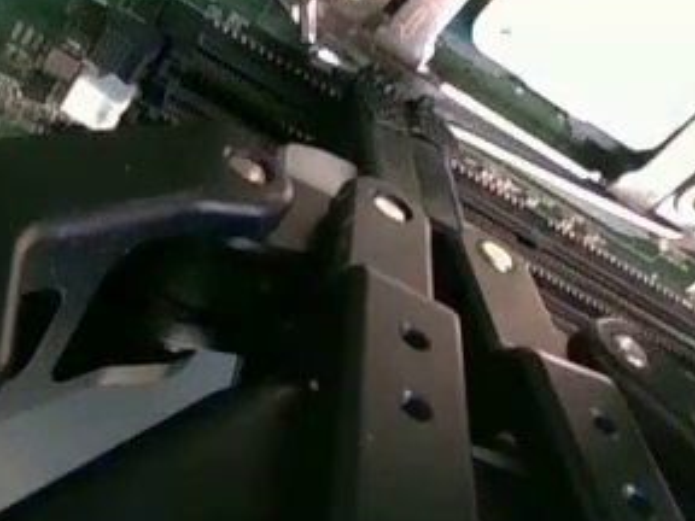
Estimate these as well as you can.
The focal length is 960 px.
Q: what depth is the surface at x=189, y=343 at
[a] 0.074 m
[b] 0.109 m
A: [b] 0.109 m
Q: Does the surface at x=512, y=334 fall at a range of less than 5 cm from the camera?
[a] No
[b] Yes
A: [a] No
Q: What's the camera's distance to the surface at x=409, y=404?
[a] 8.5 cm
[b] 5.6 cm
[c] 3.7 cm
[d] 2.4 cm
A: [a] 8.5 cm
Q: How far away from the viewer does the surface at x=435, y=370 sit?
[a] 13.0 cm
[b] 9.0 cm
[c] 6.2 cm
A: [b] 9.0 cm
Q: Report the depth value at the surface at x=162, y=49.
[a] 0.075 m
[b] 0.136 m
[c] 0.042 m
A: [b] 0.136 m
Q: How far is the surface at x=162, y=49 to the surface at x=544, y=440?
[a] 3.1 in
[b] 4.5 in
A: [a] 3.1 in
